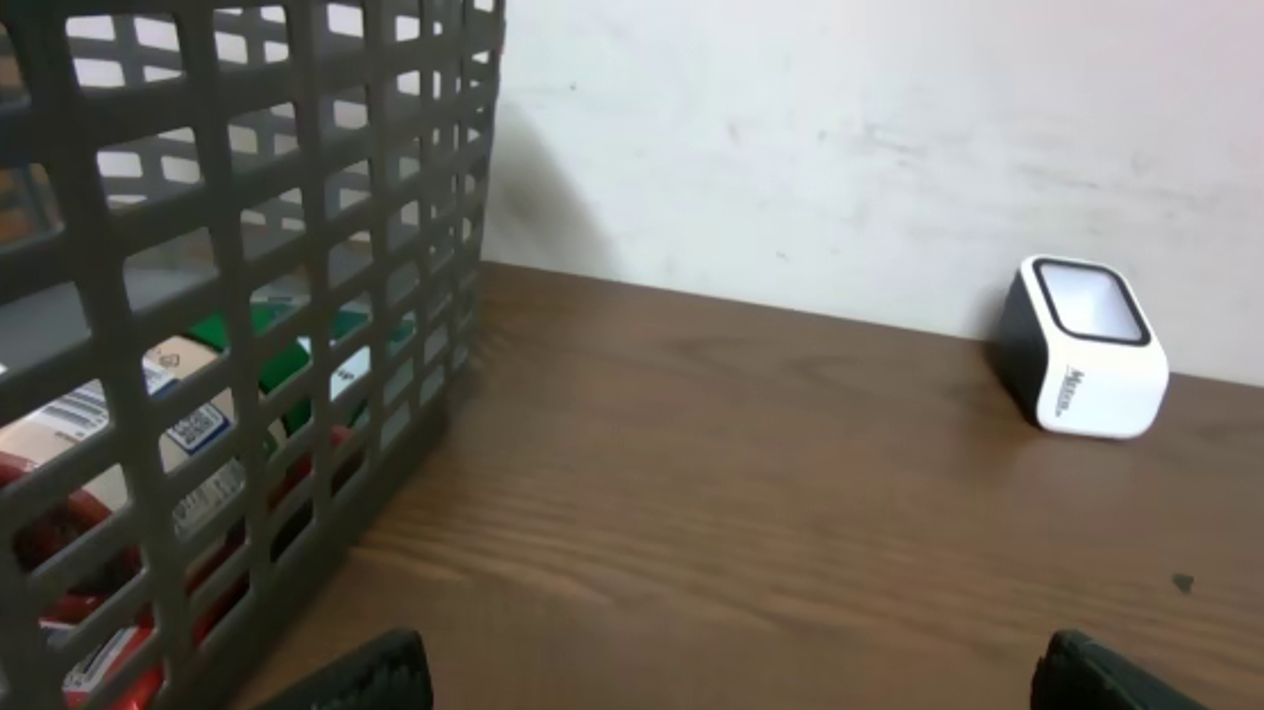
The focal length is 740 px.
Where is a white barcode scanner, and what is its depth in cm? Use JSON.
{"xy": [1088, 345], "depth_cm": 48.1}
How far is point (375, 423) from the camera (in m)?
0.33
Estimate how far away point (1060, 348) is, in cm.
47.9
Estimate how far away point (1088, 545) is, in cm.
39.9
